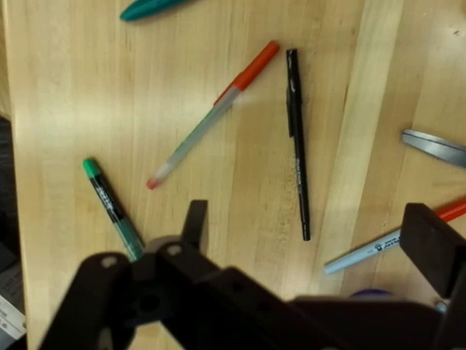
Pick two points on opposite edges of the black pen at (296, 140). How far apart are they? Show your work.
Physical size: about 15.2 cm
Endpoints: (290, 49), (303, 240)
Apparent size = sqrt((303 - 290)^2 + (240 - 49)^2) = 191 px
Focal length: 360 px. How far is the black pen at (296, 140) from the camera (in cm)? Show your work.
Distance from the camera = focal length * physical size / apparent size = 360 * 15.2 / 191 = 28.6 cm
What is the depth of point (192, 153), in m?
0.287
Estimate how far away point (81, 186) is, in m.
0.300
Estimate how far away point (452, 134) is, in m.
0.272
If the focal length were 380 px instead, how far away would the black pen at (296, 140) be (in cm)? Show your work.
Distance from the camera = focal length * physical size / apparent size = 380 * 15.2 / 191 = 30.2 cm
